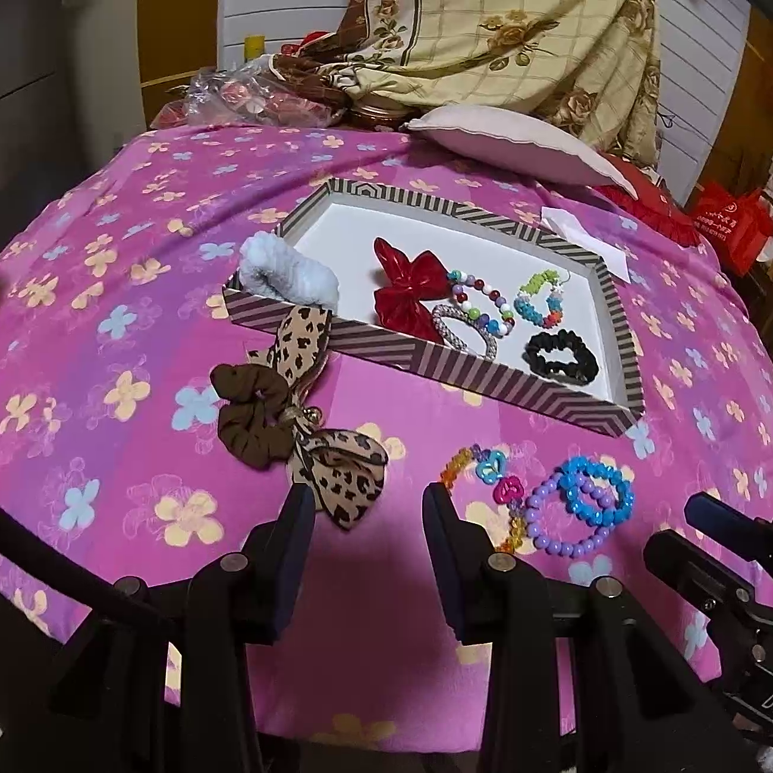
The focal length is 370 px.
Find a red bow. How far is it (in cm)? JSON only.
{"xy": [421, 280], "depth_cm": 29.5}
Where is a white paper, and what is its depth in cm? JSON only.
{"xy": [559, 221], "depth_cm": 42.4}
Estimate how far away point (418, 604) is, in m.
0.175
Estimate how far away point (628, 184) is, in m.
0.455
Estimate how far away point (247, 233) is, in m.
0.347
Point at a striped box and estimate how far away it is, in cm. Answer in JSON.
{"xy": [368, 342], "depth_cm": 24.6}
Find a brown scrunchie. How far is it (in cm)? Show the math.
Position in the image: (258, 393)
Opposite edges: (247, 364), (262, 469)
Size in pixels = sqrt((262 - 247)^2 + (469 - 364)^2) = 106 px
Real size: about 5.8 cm
Distance = focal length * real size / size in pixels = 370 * 5.8 / 106 = 20.2 cm
